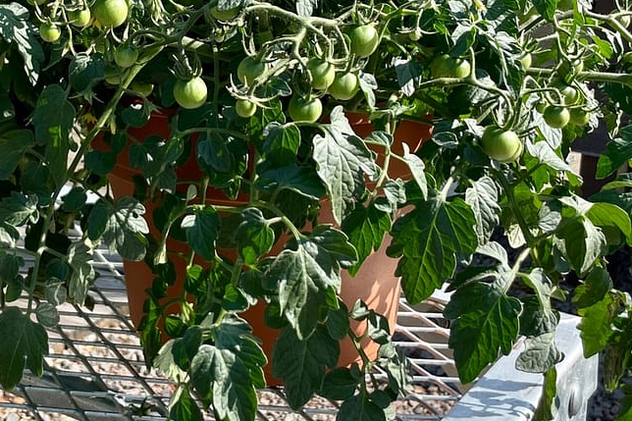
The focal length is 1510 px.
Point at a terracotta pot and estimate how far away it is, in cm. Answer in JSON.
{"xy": [352, 287], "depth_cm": 125.0}
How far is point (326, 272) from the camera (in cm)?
104.6
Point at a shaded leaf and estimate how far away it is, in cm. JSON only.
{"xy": [17, 346], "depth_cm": 111.4}
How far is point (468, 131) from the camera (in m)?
1.113
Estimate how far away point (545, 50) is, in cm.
122.4
